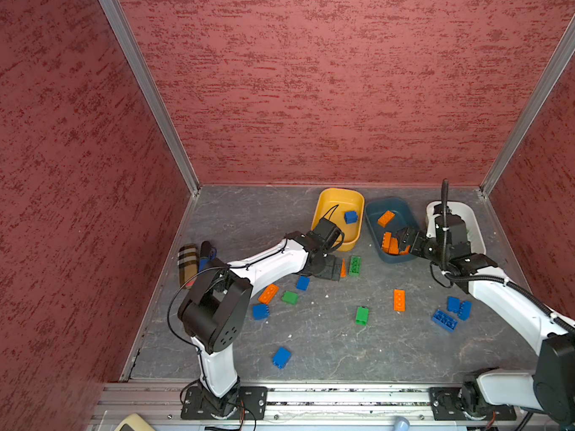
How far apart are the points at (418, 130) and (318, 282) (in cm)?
62.4
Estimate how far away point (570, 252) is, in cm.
84.5
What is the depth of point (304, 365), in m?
0.815
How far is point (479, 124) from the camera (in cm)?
105.1
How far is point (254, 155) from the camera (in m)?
1.153
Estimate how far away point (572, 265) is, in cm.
83.8
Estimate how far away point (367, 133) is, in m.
1.071
